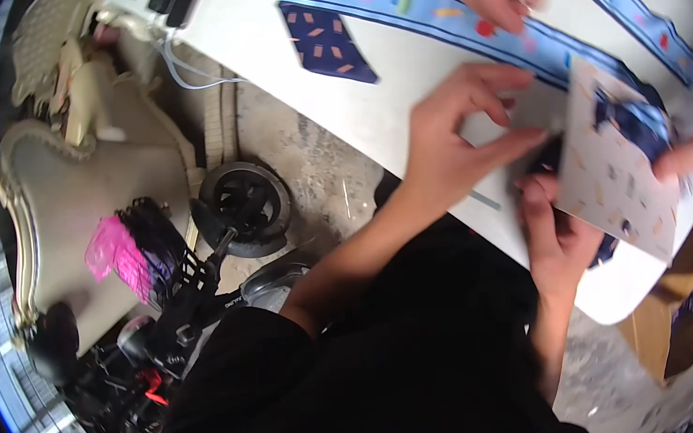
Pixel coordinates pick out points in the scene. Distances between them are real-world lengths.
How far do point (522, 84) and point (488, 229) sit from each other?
0.520 ft

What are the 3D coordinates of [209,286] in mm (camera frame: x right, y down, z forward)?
(-435, 217, 806)

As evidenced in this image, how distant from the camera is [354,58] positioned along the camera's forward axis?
27.4 centimetres

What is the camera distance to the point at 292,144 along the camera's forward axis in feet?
3.799

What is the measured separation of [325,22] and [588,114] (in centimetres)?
28.2

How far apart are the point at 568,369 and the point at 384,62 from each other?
157.1cm

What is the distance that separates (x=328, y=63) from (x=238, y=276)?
1350 millimetres

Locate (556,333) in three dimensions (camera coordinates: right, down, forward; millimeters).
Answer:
(221, 132, 231)

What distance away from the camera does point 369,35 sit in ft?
0.866

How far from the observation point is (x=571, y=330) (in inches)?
34.72

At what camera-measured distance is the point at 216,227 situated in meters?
0.882

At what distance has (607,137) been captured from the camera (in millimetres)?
120

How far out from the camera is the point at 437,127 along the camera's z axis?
192 millimetres

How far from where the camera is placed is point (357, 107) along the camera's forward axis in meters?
0.291

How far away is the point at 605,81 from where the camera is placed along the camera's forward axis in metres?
0.125

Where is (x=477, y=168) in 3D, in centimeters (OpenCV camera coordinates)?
(9.6, -3.5, 19.5)

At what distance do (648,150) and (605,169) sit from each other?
0.162 feet
